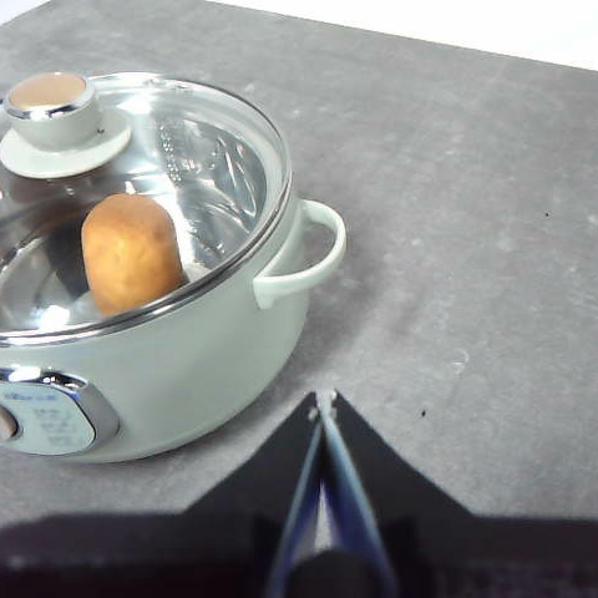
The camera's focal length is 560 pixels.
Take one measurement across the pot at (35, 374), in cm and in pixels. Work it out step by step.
Actual span ≈ 25.5 cm
Edges: (130, 74), (130, 457)
Apparent span = 457 - 74 = 383 px
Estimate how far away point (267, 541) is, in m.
0.066
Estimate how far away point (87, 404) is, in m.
0.280
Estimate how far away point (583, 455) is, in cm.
34.9
